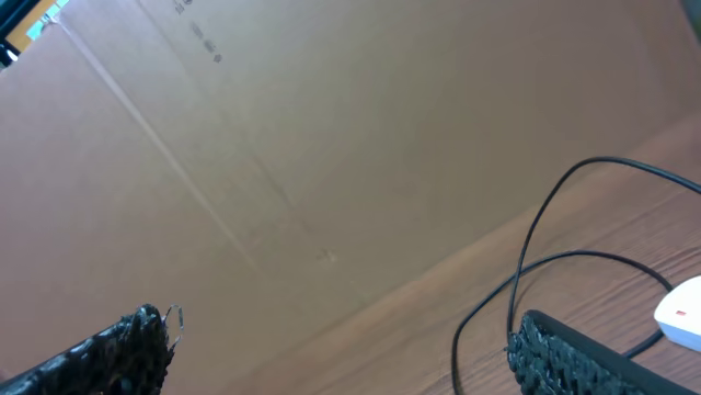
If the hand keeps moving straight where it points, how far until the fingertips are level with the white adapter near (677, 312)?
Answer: 14.3 cm
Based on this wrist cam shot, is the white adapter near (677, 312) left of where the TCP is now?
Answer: no
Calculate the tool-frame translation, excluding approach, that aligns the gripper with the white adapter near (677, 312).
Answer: right: 25.7 cm / down: 12.6 cm
